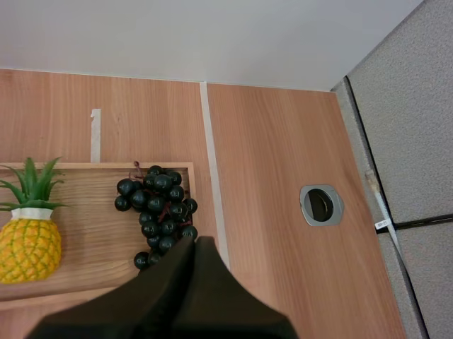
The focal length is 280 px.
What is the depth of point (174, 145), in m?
0.414
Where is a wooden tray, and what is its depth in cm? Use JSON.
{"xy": [102, 238], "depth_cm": 33.8}
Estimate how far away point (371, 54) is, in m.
0.452
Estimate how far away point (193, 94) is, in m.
0.453
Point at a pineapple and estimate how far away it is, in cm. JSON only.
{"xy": [30, 239], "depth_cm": 26.9}
